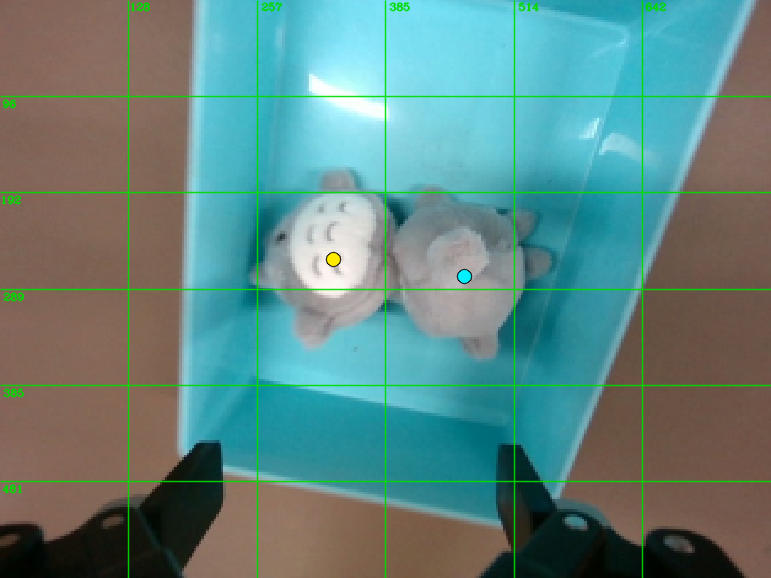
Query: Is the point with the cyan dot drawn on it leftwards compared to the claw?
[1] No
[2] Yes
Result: 1
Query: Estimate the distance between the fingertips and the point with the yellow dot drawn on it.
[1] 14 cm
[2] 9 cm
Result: 1
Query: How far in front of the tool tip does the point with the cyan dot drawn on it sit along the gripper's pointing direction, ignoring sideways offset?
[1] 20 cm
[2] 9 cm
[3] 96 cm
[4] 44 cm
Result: 2
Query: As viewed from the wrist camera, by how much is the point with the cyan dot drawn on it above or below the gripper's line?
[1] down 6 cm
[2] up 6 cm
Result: 2
